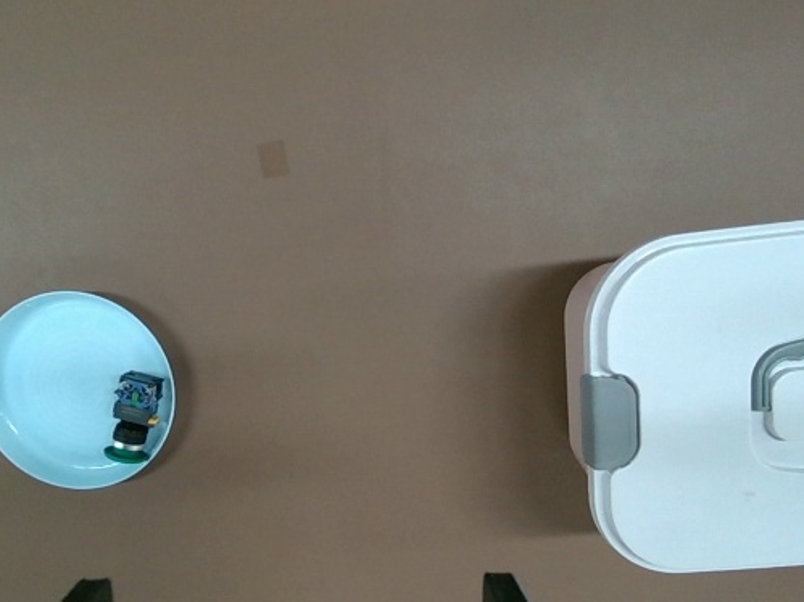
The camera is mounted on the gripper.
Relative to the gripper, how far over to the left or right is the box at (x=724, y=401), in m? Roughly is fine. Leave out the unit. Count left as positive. -0.26
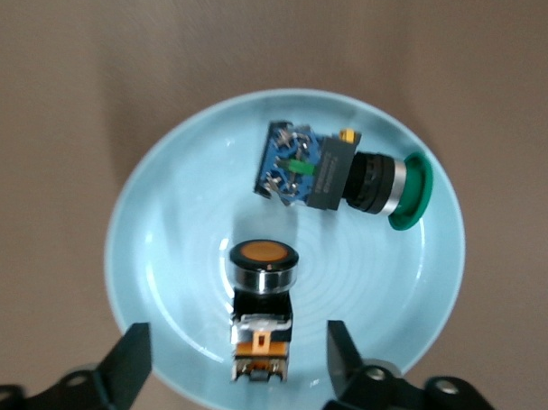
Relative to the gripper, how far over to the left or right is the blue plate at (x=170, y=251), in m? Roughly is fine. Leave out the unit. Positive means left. +0.04
